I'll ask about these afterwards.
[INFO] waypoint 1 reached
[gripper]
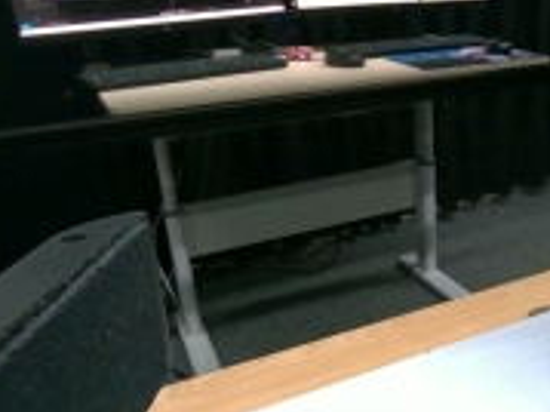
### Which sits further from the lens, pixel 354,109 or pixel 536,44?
Pixel 536,44.

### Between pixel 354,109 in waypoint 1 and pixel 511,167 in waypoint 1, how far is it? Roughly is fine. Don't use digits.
Five feet.

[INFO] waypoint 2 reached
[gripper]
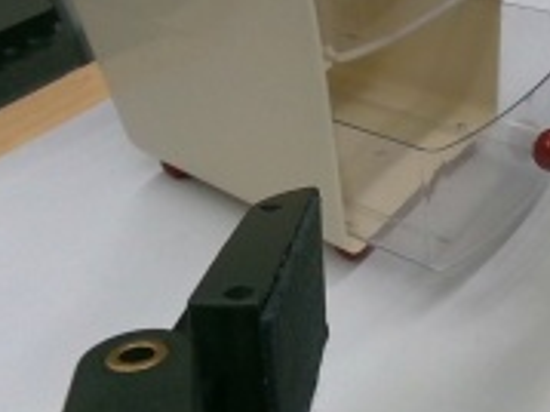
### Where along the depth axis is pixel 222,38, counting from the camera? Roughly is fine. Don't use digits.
One foot.

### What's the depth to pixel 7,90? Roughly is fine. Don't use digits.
Seven feet.

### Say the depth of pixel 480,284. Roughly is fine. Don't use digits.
One foot.

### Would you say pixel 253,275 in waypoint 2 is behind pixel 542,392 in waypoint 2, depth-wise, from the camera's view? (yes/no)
No.

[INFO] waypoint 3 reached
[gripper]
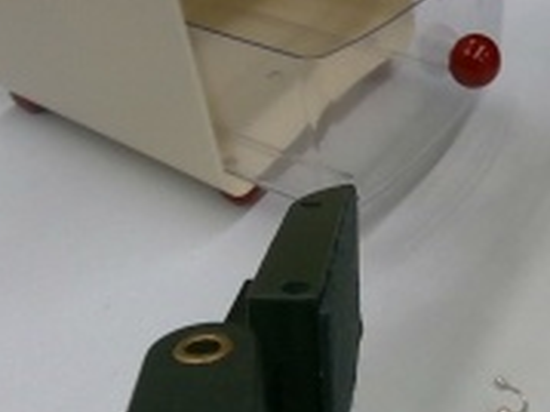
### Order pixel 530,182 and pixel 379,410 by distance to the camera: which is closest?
Pixel 379,410.

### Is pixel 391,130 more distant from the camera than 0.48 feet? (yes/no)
Yes.

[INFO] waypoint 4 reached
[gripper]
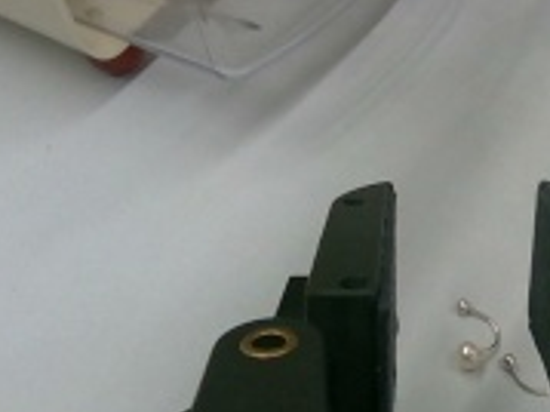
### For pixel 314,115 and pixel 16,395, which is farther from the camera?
Pixel 314,115.

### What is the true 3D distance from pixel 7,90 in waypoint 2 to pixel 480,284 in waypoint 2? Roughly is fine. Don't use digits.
Seven feet.

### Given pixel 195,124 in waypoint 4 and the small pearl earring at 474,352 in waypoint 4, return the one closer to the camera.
The small pearl earring at 474,352 in waypoint 4.

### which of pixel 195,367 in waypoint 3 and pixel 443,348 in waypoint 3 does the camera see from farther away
Pixel 443,348 in waypoint 3.

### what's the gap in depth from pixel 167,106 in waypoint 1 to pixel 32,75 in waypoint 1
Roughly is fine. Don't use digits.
Two feet.

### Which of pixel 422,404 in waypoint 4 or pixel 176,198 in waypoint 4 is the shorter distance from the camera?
Pixel 422,404 in waypoint 4.

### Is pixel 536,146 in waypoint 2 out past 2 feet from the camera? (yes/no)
No.

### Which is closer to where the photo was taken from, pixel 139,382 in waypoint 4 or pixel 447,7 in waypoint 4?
Pixel 139,382 in waypoint 4.

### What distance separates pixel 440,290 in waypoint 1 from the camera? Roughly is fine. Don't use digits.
Six feet.

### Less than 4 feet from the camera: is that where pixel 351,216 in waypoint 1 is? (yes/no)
No.

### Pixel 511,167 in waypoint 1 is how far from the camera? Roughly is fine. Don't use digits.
Nine feet.

